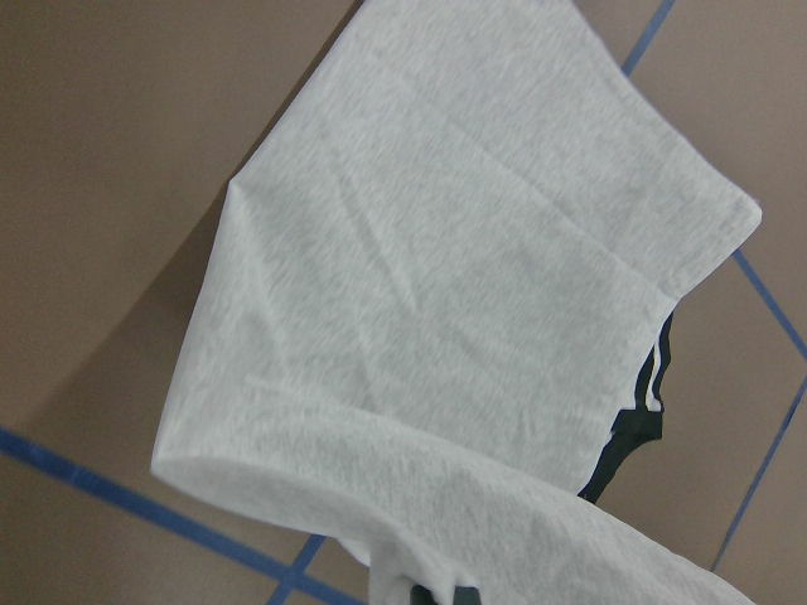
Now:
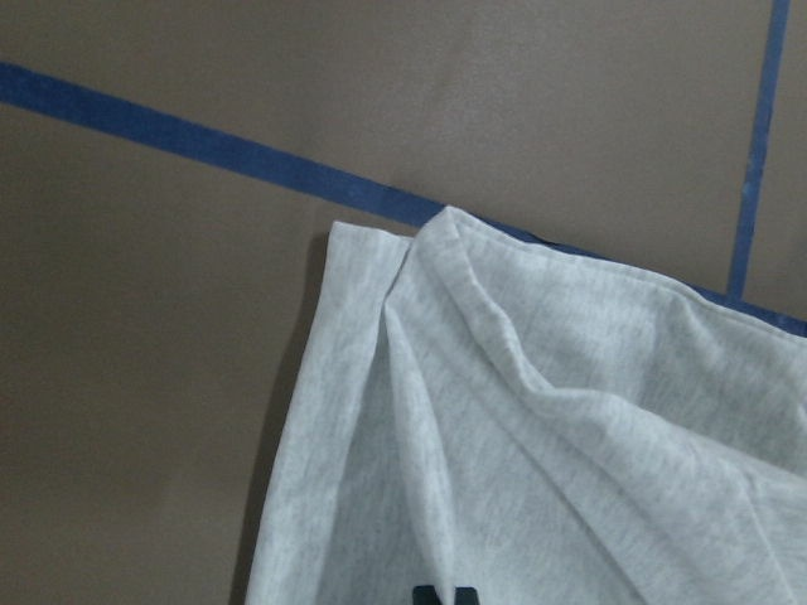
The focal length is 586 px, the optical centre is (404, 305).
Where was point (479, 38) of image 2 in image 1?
out of view
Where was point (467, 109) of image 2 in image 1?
out of view
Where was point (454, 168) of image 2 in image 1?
out of view
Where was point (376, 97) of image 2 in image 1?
out of view
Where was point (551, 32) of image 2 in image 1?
out of view
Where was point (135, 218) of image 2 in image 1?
out of view
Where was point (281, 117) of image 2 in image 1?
out of view
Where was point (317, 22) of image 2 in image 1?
out of view
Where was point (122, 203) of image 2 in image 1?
out of view
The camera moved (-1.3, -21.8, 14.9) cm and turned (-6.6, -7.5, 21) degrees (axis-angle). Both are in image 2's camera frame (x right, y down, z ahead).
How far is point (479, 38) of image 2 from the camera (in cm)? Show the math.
In image 1: out of view, so can't triangulate
Estimated depth ≈ 19.5 cm
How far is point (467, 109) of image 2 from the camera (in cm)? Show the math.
In image 1: out of view, so can't triangulate
Estimated depth ≈ 19.3 cm
